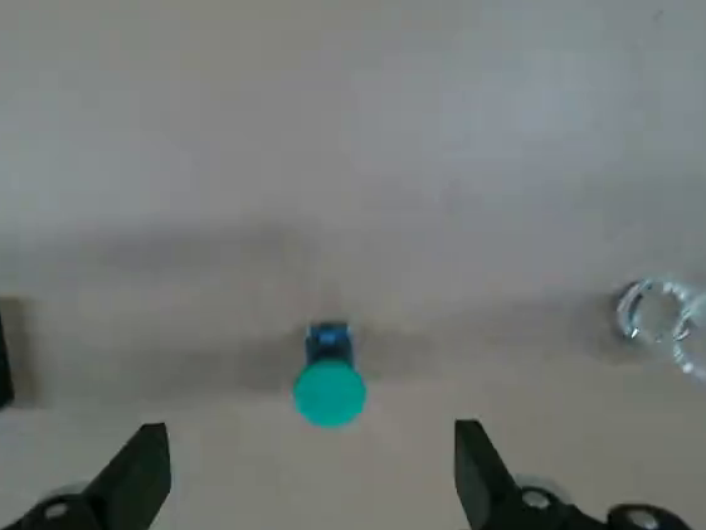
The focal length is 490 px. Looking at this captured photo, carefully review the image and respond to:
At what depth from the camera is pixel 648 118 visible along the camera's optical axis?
316 millimetres

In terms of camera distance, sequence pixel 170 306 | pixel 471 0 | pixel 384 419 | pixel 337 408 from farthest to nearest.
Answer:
1. pixel 384 419
2. pixel 170 306
3. pixel 471 0
4. pixel 337 408

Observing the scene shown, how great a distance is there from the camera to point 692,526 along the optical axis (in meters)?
0.372

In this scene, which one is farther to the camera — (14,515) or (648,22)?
(14,515)

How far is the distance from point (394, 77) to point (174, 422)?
0.277 m

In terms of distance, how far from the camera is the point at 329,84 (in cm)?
30.4

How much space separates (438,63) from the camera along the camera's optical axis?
1.000 feet

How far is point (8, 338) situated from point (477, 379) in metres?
0.324

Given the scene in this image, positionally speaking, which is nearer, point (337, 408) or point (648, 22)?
point (337, 408)

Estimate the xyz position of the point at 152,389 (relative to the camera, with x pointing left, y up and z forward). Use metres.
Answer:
(0.139, -0.086, 0.336)

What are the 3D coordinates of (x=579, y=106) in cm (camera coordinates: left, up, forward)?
(-14.6, 10.2, 31.3)

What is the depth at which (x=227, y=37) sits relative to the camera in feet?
0.974

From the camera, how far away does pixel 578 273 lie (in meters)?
0.333

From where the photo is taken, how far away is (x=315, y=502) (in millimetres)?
356

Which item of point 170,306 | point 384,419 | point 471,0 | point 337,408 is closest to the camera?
point 337,408

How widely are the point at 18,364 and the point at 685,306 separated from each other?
462 mm

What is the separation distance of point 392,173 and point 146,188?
159mm

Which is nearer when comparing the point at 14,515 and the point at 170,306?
the point at 170,306

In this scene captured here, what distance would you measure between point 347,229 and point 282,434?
15.3 centimetres

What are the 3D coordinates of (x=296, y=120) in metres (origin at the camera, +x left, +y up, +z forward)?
(0.036, 0.092, 0.307)

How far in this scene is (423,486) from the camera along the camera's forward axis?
35.7 centimetres

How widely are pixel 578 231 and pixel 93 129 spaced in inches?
12.73

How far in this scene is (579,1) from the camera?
301 millimetres
